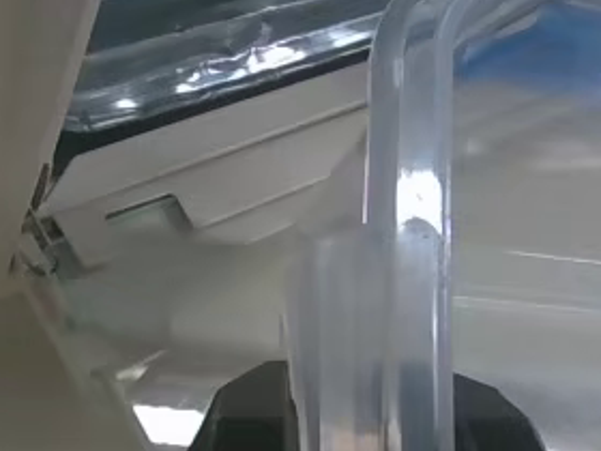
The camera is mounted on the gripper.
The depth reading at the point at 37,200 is 16cm.
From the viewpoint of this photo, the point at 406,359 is 8cm away.
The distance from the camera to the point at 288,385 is 8cm.
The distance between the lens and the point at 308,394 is 8cm.
